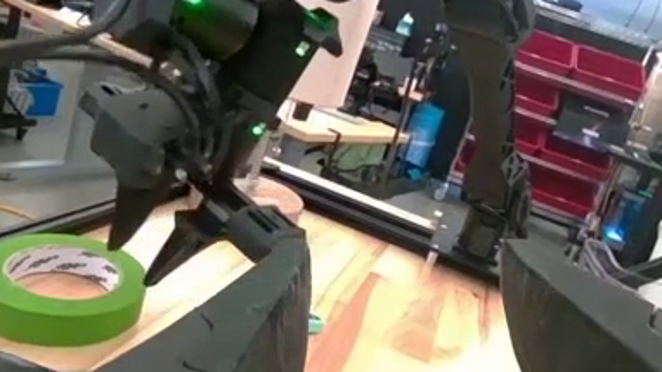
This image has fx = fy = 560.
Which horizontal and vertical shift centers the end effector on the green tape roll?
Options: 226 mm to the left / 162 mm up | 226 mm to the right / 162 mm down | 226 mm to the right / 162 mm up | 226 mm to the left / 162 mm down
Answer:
226 mm to the left / 162 mm down
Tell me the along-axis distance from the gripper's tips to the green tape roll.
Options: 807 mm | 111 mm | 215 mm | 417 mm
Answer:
215 mm
